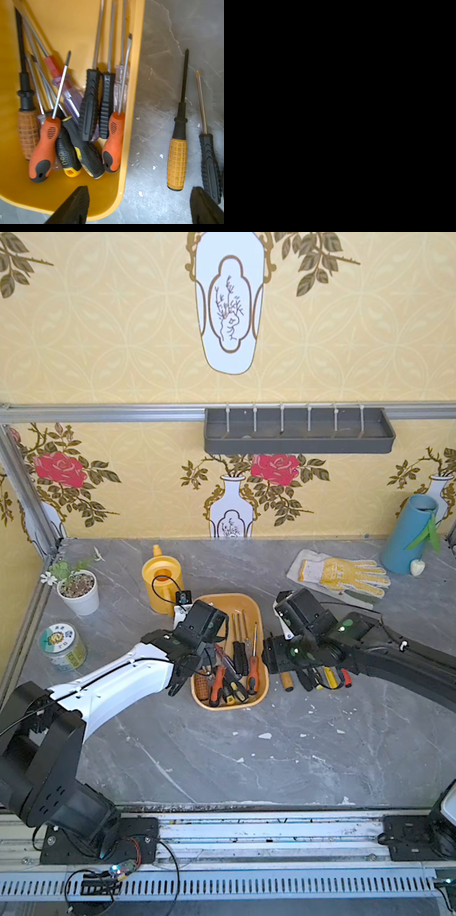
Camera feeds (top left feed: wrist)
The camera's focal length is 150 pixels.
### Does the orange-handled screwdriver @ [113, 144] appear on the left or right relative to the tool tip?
The orange-handled screwdriver @ [113, 144]? left.

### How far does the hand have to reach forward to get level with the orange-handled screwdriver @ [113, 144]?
About 71 millimeters along the axis.

